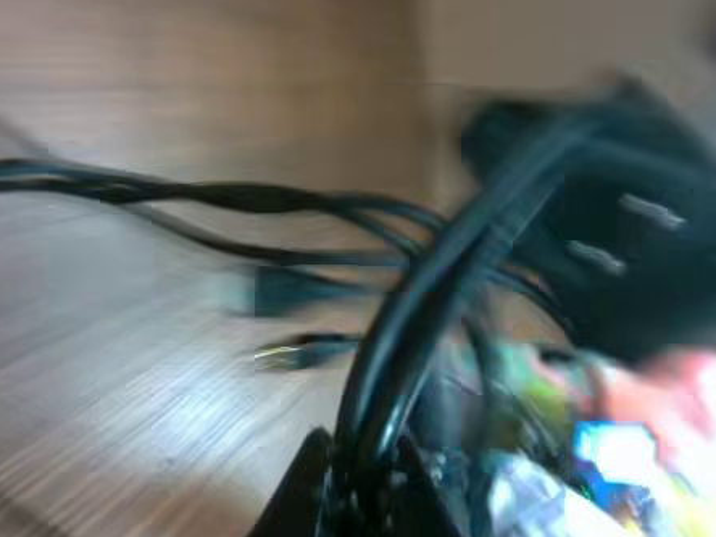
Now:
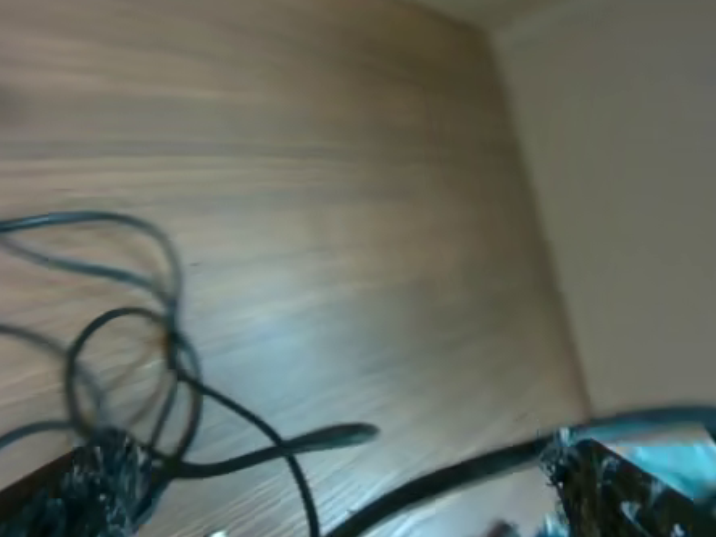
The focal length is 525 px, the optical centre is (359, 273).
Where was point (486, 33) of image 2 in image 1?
out of view
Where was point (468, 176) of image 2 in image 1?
[340, 13]
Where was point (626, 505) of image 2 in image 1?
on the gripper
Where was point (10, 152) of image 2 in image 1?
out of view
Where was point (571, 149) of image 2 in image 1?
[458, 3]
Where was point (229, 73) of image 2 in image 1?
out of view
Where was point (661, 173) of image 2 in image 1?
[549, 52]
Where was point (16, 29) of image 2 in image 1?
out of view
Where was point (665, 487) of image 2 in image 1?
on the gripper
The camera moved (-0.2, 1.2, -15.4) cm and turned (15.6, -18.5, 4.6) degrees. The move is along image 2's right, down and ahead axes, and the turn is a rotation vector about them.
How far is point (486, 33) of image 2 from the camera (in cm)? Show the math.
Match in image 1: out of view, so can't triangulate
Estimated depth ~ 91.7 cm
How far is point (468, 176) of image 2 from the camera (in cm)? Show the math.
Match in image 1: (340, 13)
Lens distortion: small
With the camera's turn undone = (340, 13) rotated by (-15.6, 18.5, -4.6) degrees = (494, 164)
Disparity in x = 494 - 468 = 26 px
Pixels from centre = 494 - 359 = 135 px
Depth = (focal length * move right - pixels from centre * move ahead) / disparity = (525 * (-0.2) - 135 * (-15.4)) / 26 = (-105 - (-2079)) / 26 = 1974 / 26 = 75.9 cm
